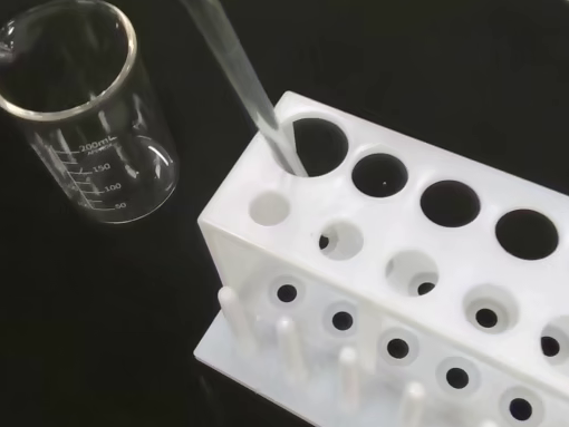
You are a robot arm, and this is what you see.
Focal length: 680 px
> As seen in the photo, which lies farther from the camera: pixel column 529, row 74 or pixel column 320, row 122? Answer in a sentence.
In terms of distance to the camera, between pixel column 529, row 74 and pixel column 320, row 122 the larger belongs to pixel column 529, row 74.
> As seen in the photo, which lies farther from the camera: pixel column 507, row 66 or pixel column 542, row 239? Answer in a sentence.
In terms of distance to the camera, between pixel column 507, row 66 and pixel column 542, row 239 the larger belongs to pixel column 507, row 66.
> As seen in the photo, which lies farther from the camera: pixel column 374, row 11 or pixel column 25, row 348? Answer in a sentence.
In terms of distance to the camera, between pixel column 374, row 11 and pixel column 25, row 348 the larger belongs to pixel column 374, row 11.
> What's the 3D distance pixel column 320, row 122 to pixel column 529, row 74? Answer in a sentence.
Pixel column 320, row 122 and pixel column 529, row 74 sit about 16.9 centimeters from each other.
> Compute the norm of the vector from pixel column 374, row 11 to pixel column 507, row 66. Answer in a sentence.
The distance of pixel column 374, row 11 from pixel column 507, row 66 is about 8.9 centimeters.
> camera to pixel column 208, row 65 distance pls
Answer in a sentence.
The depth at pixel column 208, row 65 is 42.5 centimeters.
